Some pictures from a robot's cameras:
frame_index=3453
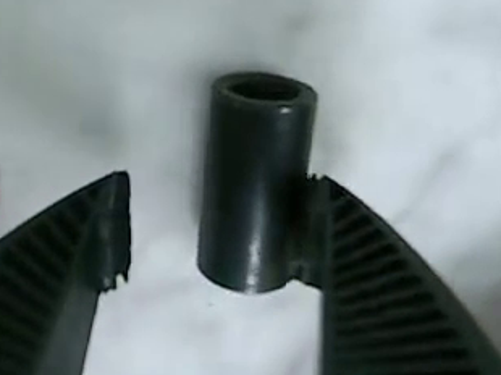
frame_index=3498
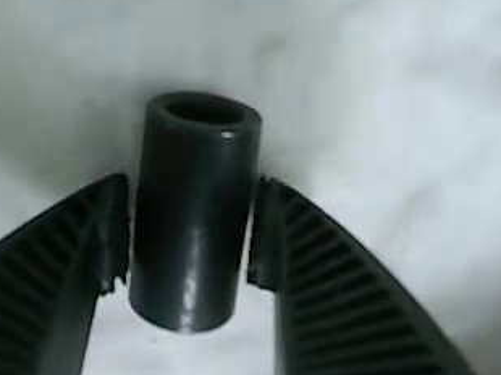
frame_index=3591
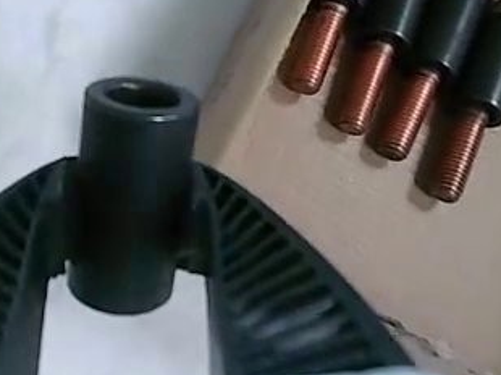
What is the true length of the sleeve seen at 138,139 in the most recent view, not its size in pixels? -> ~0.042 m
